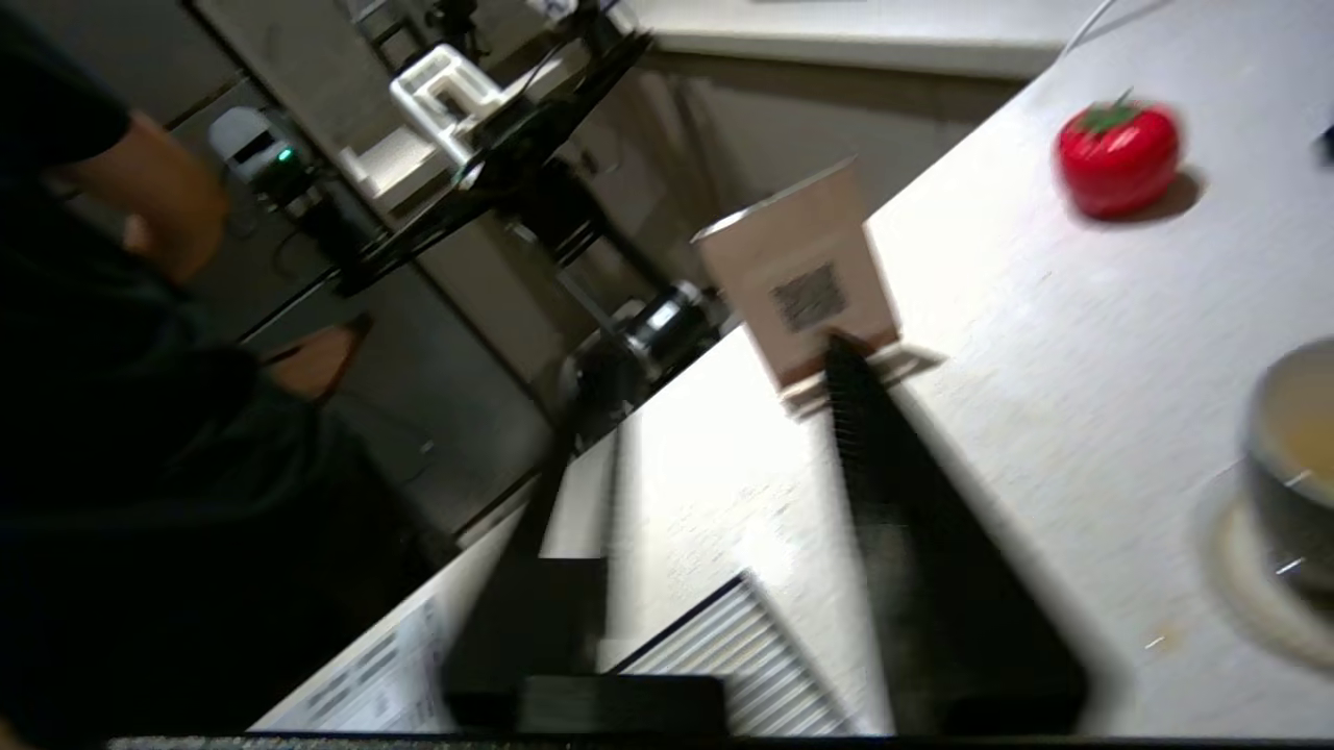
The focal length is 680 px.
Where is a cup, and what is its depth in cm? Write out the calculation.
Position in the image: (1289, 425)
Edge pixels: (1289, 353), (1289, 580)
Size in the image = 580 - 353 = 227 px
True size ~ 9.7 cm
Depth = focal length * true size / size in the image = 680 * 9.7 / 227 = 29.1 cm
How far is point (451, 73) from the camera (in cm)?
126.6
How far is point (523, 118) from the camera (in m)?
1.154
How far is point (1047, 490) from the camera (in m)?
0.381
